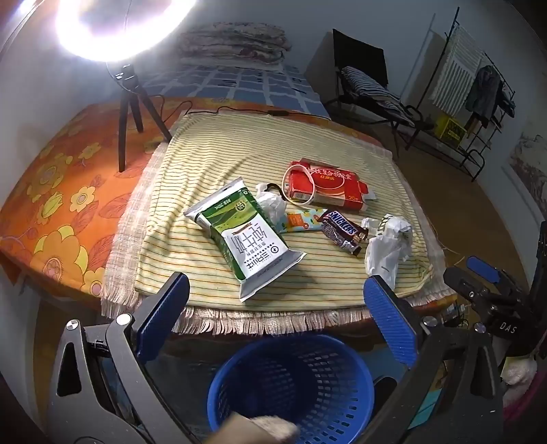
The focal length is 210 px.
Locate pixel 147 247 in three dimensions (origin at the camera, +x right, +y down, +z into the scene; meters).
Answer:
(-0.166, 0.040, 0.239)

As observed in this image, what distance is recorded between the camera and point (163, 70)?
2.900 feet

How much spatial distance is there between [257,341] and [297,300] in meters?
0.087

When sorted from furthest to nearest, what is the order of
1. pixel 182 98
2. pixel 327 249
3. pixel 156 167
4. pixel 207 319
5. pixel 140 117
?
pixel 182 98, pixel 140 117, pixel 156 167, pixel 327 249, pixel 207 319

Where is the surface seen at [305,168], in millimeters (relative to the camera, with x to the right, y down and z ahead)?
(55, -83, 355)

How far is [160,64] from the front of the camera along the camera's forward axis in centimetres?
96.5

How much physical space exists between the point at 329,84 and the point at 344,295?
1946 millimetres

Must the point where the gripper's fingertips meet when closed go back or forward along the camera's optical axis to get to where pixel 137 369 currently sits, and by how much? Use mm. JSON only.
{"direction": "back", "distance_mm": 89}

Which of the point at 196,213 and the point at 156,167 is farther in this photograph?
the point at 156,167

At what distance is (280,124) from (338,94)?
3.521ft

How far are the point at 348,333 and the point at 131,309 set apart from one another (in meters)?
0.325

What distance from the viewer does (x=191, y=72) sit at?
2.912 ft

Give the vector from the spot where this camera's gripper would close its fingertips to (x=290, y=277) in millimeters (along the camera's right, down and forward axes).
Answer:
(22, 47, 142)

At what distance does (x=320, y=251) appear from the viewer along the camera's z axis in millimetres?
310

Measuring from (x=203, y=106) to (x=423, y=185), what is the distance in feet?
4.981

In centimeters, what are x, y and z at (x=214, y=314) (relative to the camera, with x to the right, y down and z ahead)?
(-7.0, 11.5, 22.2)

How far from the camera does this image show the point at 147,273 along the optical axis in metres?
0.225

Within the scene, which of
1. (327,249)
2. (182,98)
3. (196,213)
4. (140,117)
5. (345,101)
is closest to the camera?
(196,213)

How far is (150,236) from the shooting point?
24.5 centimetres

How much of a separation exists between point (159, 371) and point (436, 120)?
2.656 meters

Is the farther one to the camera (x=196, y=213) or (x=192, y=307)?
(x=196, y=213)

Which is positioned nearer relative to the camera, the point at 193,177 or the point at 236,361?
the point at 236,361

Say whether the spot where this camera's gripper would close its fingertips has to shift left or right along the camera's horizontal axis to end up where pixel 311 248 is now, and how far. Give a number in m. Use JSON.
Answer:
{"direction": "right", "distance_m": 0.056}

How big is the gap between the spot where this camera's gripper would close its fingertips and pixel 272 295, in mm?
137

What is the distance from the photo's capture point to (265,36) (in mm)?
919

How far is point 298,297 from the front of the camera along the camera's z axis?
0.257 metres

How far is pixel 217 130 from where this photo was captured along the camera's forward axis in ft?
1.470
